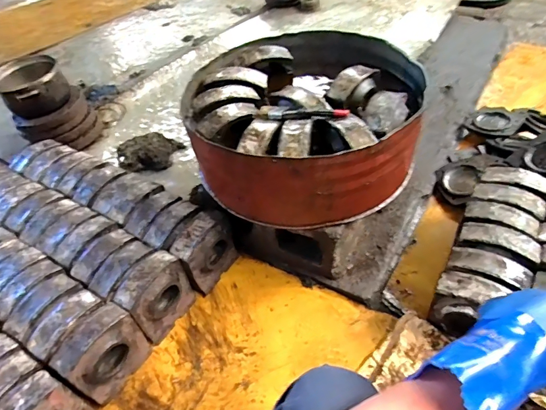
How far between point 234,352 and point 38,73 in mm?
1057

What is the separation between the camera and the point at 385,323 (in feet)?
2.997

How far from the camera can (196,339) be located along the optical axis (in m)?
0.923

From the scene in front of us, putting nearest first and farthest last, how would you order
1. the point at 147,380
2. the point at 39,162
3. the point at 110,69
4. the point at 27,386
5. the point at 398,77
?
the point at 27,386
the point at 147,380
the point at 398,77
the point at 39,162
the point at 110,69

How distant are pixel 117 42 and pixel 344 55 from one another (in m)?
1.423

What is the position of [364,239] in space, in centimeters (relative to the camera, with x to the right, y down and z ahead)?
(23.6, 8.9, 102.8)

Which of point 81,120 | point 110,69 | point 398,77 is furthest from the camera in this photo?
point 110,69

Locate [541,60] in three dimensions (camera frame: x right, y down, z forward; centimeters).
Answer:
(94.7, -51.1, 140.7)

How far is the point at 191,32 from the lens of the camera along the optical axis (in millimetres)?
2005

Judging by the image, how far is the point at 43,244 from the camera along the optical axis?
3.124ft

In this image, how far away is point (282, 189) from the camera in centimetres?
81.4

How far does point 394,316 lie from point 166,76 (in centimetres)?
129.7

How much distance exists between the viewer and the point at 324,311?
93.8 cm

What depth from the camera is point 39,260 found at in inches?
36.21

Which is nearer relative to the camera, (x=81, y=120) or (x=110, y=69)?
(x=81, y=120)

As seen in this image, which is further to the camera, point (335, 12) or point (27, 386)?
point (335, 12)

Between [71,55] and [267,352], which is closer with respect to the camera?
[267,352]

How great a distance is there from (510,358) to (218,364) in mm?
679

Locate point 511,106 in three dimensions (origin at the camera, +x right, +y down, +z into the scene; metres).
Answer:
(0.774, -0.319, 1.292)

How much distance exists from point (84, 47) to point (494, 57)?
1.848 metres

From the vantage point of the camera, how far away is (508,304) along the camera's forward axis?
0.383m

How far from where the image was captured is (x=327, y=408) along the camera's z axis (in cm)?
36.4

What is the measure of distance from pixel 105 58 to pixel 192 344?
155.5 centimetres
